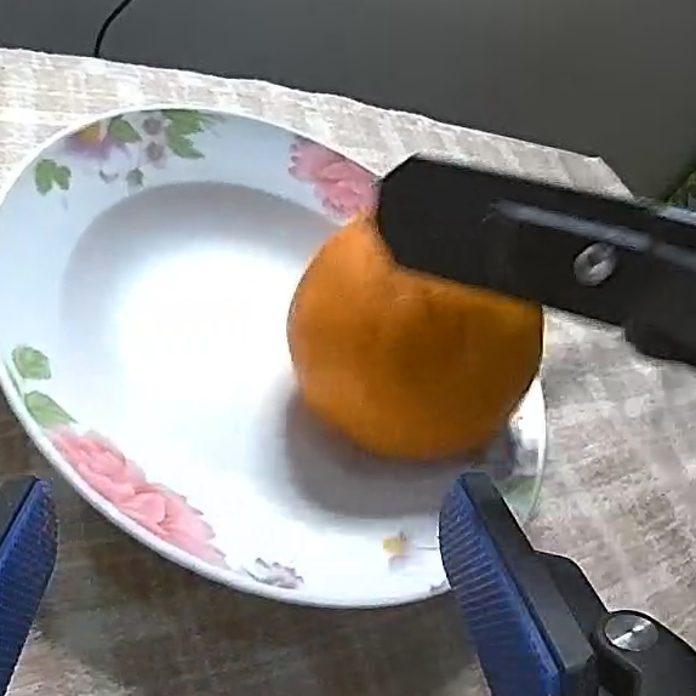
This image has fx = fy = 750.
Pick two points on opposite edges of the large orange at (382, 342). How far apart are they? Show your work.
Physical span ≈ 6.6 cm
Edges: (295, 296), (511, 410)
Apparent span = √((511 - 295)² + (410 - 296)²) = 244 px
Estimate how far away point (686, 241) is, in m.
0.08
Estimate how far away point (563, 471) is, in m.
0.26
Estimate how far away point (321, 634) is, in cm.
18.1
